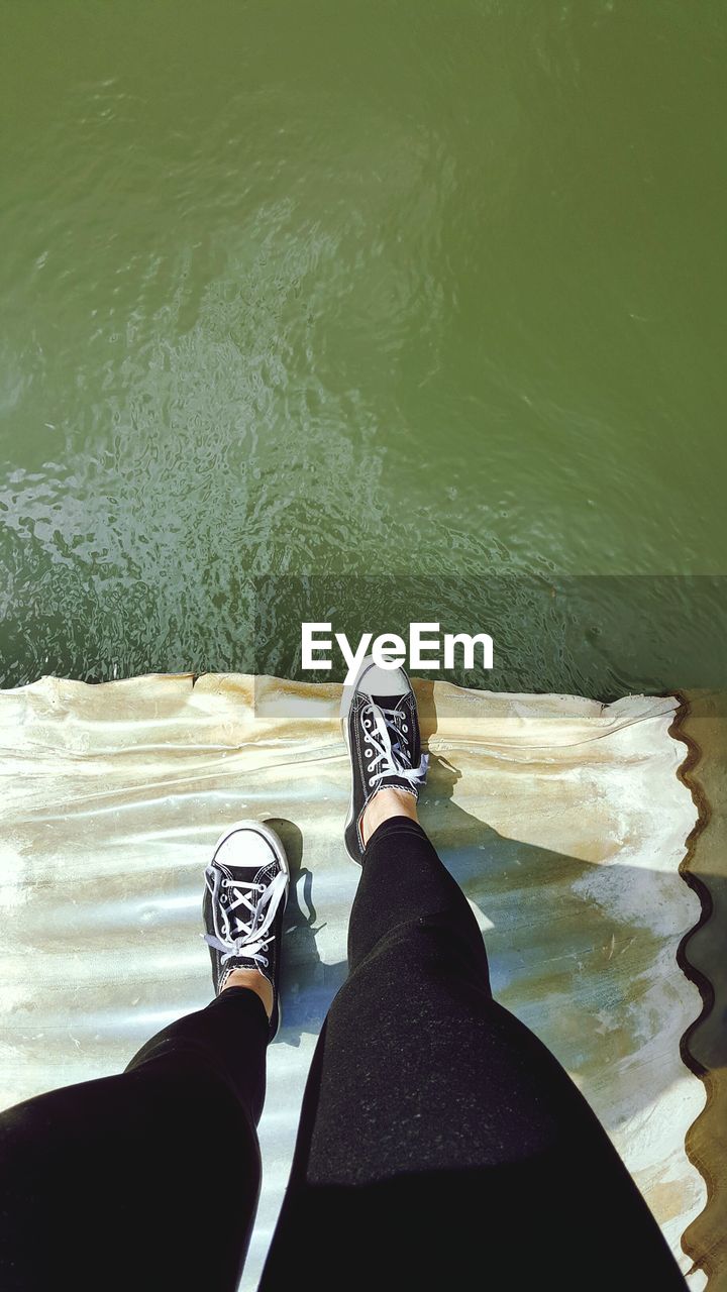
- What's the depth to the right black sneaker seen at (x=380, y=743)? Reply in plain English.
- About 38.8 inches.
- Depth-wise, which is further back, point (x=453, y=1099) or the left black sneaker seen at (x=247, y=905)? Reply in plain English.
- That's the left black sneaker seen at (x=247, y=905).
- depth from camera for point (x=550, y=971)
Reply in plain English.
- That's 37.0 inches.
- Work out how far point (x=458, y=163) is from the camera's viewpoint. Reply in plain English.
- About 46.2 inches.
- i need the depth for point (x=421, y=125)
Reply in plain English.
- That's 45.9 inches.
